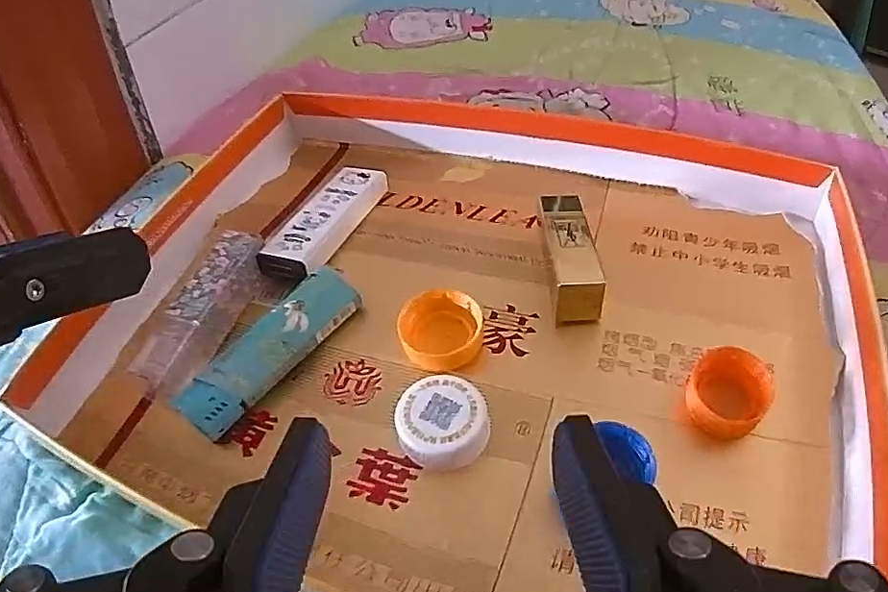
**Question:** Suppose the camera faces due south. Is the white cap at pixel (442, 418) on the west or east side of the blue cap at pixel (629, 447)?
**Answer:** east

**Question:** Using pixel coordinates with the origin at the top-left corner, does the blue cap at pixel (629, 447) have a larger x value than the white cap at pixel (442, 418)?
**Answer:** yes

